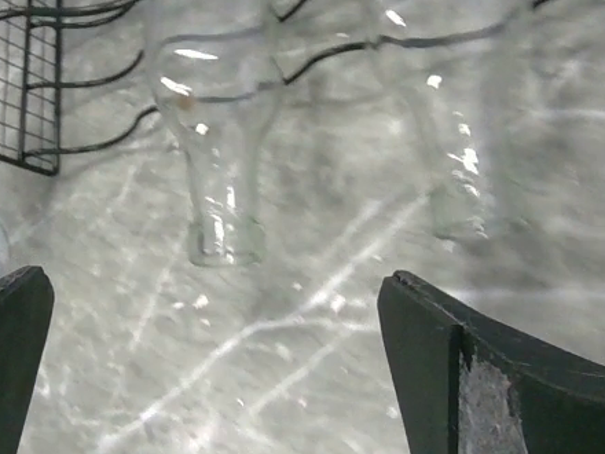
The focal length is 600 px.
Is the surface at column 63, row 127 nearer to the camera than the surface at column 410, row 121, or the other way round? Reply in plain English.

Closer: the surface at column 410, row 121

How much farther from the camera is the surface at column 11, row 72 than the surface at column 539, row 72? A rough figure will do. Reply in plain English.

I'd say 115mm.

checking depth order, the surface at column 374, row 208 or the surface at column 561, row 418 nearer the camera? Reply in plain English.

Pretty sure it's the surface at column 561, row 418.

is the surface at column 310, row 429 closer than 130mm to the camera
Write 1 for yes and 0 for no.

0

Determine the distance from the surface at column 11, row 72 to the surface at column 63, row 127. A rough figure will do. Reply in plain English.

Around 66mm.

